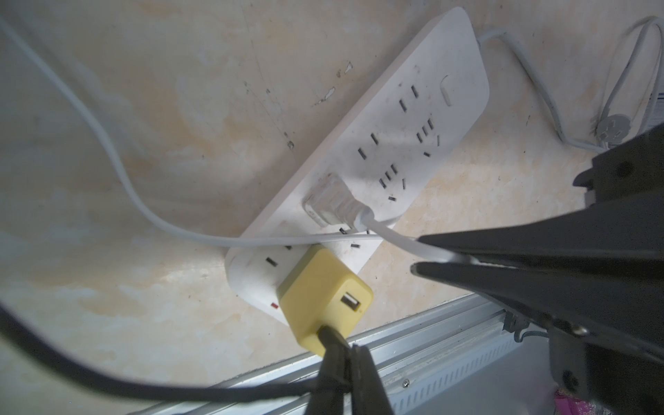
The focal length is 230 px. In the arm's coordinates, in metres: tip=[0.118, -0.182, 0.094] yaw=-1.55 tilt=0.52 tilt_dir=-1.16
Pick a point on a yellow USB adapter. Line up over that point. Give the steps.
Yellow USB adapter: at (323, 294)
Going straight down, the gripper lands at: (307, 300)
Error right in the picture ≈ 0.007 m
Error up in the picture ≈ 0.003 m
Picture right, in the arm's axes = (cos(yaw), sin(yaw)) = (cos(-1.55), sin(-1.55)) = (0.021, -1.000)
Picture up, in the arm's axes = (-sin(yaw), cos(yaw)) = (1.000, 0.021)
Move = error right * picture right + error up * picture up = 0.007 * (0.021, -1.000) + 0.003 * (1.000, 0.021) = (0.003, -0.007) m
New position = tip + move = (0.118, -0.182) + (0.003, -0.007) = (0.121, -0.189) m
Length of the move = sqrt(0.003^2 + (-0.007)^2) = 0.008 m
Lined up to begin with (within 0.02 m)? 0.008 < 0.02, so yes
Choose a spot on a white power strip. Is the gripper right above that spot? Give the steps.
White power strip: at (413, 118)
Going straight down, the gripper lands at: (307, 300)
Error right in the picture ≈ 0.091 m
Error up in the picture ≈ 0.090 m
Picture right, in the arm's axes = (cos(yaw), sin(yaw)) = (cos(-1.55), sin(-1.55)) = (0.021, -1.000)
Picture up, in the arm's axes = (-sin(yaw), cos(yaw)) = (1.000, 0.021)
Move = error right * picture right + error up * picture up = 0.091 * (0.021, -1.000) + 0.090 * (1.000, 0.021) = (0.092, -0.089) m
New position = tip + move = (0.118, -0.182) + (0.092, -0.089) = (0.210, -0.271) m
Length of the move = sqrt(0.092^2 + (-0.089)^2) = 0.128 m
Lined up (within 0.02 m)? 0.128 >= 0.02, so no
